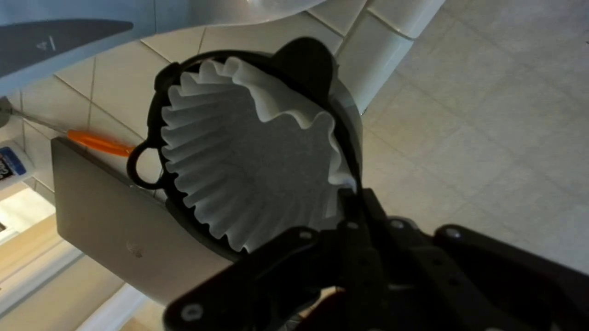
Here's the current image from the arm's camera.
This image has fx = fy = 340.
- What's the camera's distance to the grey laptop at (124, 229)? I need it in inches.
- I'd say 18.4 inches.
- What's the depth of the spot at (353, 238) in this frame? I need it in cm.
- Roughly 11.7 centimetres from the viewpoint.
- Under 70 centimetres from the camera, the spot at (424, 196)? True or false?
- False.
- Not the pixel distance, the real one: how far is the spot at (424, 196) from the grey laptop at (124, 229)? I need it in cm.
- Estimated: 119.6 centimetres.
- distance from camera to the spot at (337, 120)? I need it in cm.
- 16.0 centimetres.
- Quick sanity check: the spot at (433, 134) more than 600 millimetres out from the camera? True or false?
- True.
